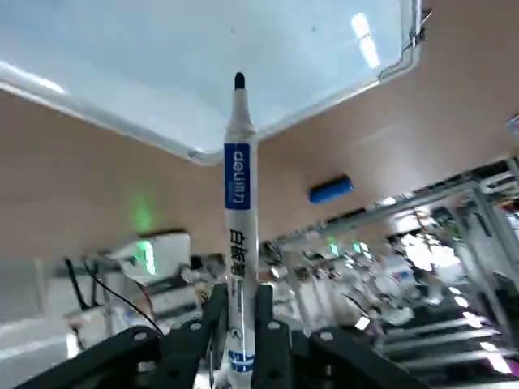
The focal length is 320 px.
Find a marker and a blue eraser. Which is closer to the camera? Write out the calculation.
Marker: pixel (240, 165), depth ~ 12.9 cm
Blue eraser: pixel (328, 190), depth ~ 75.8 cm
Depths: 12.9 < 75.8
Closer to the camera: marker
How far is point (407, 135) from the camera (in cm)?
59.9
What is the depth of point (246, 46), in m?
0.262
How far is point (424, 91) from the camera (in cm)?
44.2
